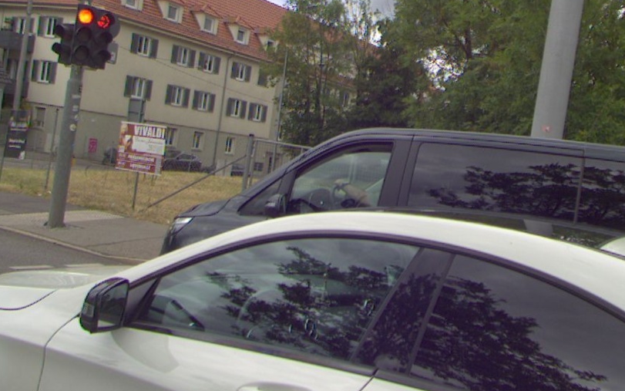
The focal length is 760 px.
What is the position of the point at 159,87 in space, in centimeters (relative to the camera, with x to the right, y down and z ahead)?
(-1085, -743, 5505)

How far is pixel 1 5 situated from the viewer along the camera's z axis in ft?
173

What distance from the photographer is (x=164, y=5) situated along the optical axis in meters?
55.0

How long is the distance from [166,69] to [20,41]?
9762 mm

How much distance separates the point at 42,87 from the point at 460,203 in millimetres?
52308

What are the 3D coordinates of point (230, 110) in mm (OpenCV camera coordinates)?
(-6481, -6571, 61711)

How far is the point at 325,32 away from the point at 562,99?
114 feet

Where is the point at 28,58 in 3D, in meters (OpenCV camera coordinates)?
(-18.82, -8.78, 51.94)

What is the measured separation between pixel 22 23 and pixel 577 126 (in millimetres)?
49451

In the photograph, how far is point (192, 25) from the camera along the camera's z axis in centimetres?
5779

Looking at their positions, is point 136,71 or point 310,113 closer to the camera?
point 310,113

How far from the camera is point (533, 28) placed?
32.3 feet

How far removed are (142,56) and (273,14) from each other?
784 inches

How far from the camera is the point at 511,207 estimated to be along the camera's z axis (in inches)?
95.3

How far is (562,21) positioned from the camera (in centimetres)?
924

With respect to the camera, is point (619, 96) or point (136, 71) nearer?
point (619, 96)

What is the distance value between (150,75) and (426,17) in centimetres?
3201

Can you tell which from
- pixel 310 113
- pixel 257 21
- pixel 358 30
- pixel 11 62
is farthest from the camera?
pixel 257 21

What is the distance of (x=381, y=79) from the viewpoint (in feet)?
152

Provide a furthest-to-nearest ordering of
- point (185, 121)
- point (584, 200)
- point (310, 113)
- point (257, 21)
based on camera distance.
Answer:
1. point (257, 21)
2. point (185, 121)
3. point (310, 113)
4. point (584, 200)

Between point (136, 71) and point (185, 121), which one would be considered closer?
point (136, 71)

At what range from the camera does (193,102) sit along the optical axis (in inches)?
2284

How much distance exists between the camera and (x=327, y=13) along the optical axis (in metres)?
42.3
